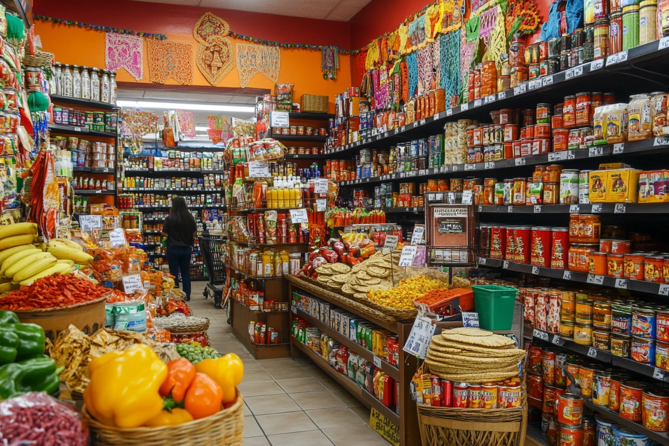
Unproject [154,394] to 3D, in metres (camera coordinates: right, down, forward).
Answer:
(-0.42, 0.40, 1.30)

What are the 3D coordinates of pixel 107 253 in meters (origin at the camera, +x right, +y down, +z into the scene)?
(-1.50, 0.20, 3.67)

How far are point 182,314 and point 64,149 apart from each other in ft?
10.9

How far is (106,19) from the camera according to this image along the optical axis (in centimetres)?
786

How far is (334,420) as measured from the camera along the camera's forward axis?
3865mm

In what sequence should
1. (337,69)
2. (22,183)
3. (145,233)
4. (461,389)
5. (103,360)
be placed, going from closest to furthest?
(103,360)
(461,389)
(22,183)
(337,69)
(145,233)

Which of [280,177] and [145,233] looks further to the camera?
[145,233]

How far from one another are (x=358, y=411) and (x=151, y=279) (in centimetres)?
247

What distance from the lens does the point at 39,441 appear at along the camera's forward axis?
1.07 metres

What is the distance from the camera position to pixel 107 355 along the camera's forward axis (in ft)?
4.66

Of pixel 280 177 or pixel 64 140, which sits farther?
pixel 64 140

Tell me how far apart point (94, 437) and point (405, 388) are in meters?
2.17

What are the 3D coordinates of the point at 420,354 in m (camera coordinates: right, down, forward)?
(0.46, 0.71, 2.99)

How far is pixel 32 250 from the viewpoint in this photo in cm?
275

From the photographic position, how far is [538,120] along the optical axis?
3844 millimetres

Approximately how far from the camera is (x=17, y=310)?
1.95 m

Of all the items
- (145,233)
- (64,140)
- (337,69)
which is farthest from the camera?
(145,233)

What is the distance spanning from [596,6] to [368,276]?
2294 millimetres

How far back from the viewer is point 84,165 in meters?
7.38

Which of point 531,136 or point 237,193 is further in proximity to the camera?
point 237,193

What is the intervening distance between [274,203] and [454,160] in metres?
1.84

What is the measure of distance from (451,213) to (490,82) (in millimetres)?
1666

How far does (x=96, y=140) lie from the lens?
7.81 m
